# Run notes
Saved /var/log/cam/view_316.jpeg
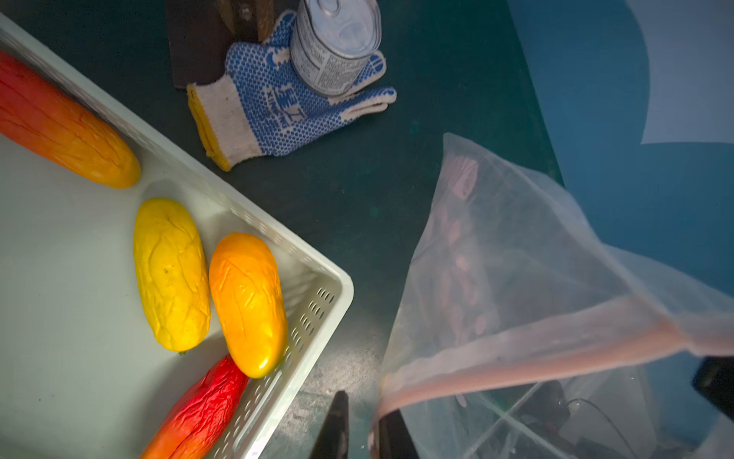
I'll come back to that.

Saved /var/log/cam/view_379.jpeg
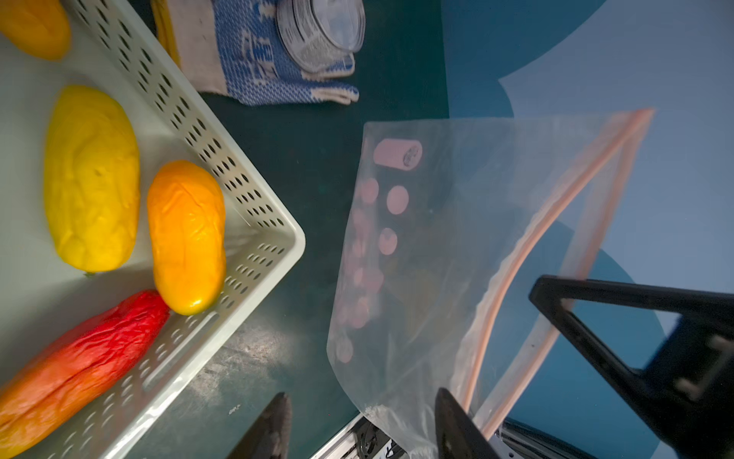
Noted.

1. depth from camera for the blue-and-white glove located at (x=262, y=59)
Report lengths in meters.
0.261 m
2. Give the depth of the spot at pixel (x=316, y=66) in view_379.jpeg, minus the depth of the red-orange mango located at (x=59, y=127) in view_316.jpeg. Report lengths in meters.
0.099 m
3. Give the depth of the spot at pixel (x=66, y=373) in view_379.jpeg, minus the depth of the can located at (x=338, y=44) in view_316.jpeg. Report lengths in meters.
-0.056 m
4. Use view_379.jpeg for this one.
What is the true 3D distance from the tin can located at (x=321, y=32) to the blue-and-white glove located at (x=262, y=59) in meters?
0.068 m
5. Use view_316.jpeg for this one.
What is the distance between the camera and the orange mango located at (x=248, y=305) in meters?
0.211 m
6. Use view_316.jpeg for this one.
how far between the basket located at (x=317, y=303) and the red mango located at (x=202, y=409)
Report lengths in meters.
0.118 m
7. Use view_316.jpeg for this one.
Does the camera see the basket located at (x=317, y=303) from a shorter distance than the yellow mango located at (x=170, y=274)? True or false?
false
